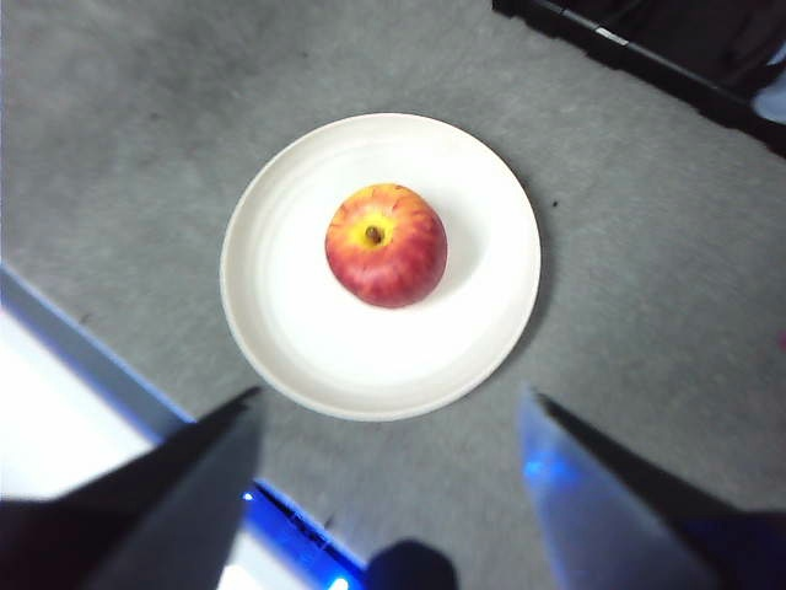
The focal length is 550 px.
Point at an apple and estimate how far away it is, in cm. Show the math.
Position in the image: (386, 242)
Opposite edges: (342, 202), (431, 291)
Span in pixels = √((431 - 342)² + (291 - 202)²) = 126 px
True span ≈ 7.2 cm
Depth = focal length · true span / span in pixels = 550 · 7.2 / 126 = 31.4 cm
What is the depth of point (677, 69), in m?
0.354
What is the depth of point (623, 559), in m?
0.088
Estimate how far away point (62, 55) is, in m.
0.440
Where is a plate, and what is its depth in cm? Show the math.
Position in the image: (353, 359)
Opposite edges: (221, 266), (539, 266)
Span in pixels = 539 - 221 = 318 px
True span ≈ 20.0 cm
Depth = focal length · true span / span in pixels = 550 · 20.0 / 318 = 34.6 cm
